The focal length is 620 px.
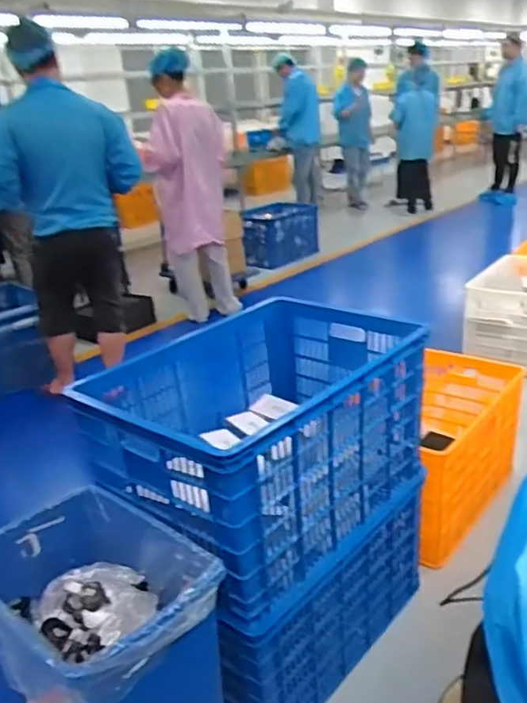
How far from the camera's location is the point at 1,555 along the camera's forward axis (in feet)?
3.784

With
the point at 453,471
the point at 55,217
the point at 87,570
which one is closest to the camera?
the point at 87,570

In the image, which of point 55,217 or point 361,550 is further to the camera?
point 55,217

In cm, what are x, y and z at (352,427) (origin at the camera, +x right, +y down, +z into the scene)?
(18.3, 15.8, 123.4)

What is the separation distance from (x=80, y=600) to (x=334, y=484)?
523mm

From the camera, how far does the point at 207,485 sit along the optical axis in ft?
3.381

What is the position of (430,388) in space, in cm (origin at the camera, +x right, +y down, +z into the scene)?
(62.4, 14.4, 225.4)

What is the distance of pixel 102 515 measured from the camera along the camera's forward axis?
124.9 cm

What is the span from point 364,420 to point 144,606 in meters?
0.559

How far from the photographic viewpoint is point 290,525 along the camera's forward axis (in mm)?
1133

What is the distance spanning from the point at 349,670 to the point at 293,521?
519 millimetres

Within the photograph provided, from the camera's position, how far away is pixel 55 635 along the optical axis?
101.4cm

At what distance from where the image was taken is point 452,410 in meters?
2.193

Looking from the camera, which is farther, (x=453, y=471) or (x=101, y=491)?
(x=453, y=471)

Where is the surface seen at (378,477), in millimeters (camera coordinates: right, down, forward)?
(260, 286, 1350)

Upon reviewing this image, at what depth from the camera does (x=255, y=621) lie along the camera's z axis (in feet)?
3.587

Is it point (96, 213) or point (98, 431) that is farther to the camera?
point (96, 213)

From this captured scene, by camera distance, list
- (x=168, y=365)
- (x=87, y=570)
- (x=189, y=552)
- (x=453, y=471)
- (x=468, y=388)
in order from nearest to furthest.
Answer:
(x=189, y=552) < (x=87, y=570) < (x=168, y=365) < (x=453, y=471) < (x=468, y=388)

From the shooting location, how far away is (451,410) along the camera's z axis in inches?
86.47

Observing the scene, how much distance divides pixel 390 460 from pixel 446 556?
0.481 m

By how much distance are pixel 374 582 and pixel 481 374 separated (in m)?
0.932

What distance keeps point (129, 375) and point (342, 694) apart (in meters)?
0.875

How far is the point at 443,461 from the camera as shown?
1570 millimetres
